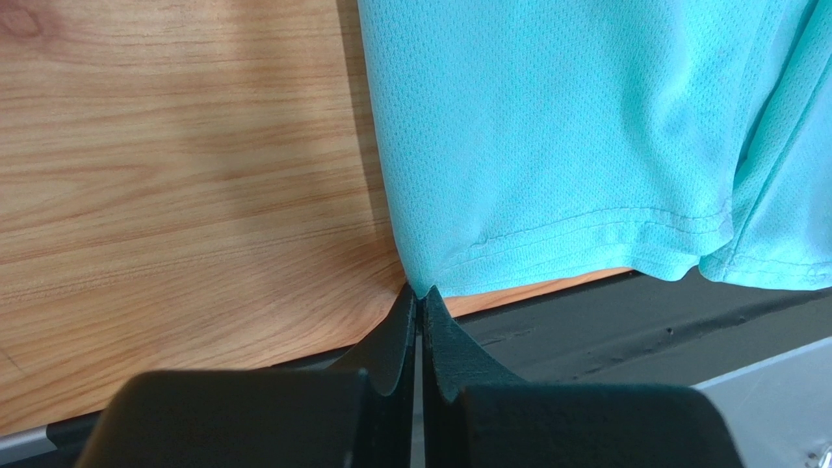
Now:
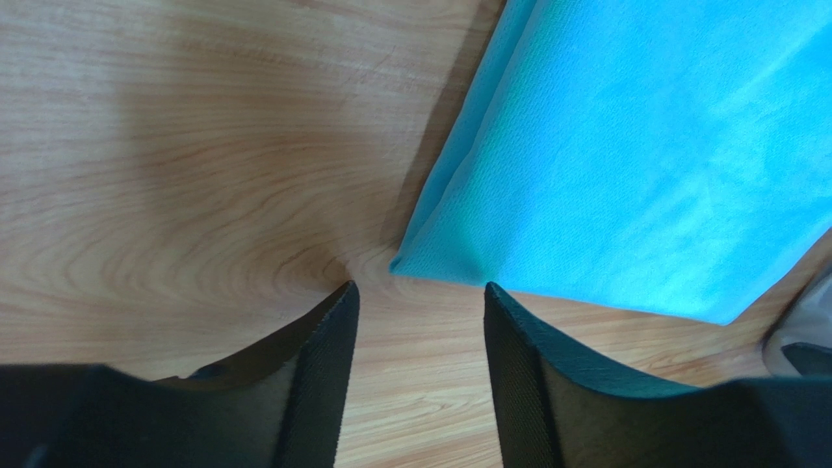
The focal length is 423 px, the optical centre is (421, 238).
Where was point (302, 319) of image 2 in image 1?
on the gripper
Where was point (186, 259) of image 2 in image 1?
out of view
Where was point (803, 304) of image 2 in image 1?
out of view
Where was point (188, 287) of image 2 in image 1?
out of view
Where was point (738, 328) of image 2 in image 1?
out of view
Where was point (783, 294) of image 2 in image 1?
out of view
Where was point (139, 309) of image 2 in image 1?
out of view
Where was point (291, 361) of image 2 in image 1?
on the gripper
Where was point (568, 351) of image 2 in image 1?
on the gripper
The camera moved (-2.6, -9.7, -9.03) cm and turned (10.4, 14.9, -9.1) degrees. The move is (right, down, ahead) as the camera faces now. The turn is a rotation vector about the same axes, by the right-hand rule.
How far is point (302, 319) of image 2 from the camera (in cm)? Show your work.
In image 1: it moves with the camera, so can't triangulate
Depth ~ 10.7 cm
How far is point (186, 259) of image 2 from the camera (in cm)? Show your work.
In image 1: out of view, so can't triangulate
Depth ~ 12.1 cm
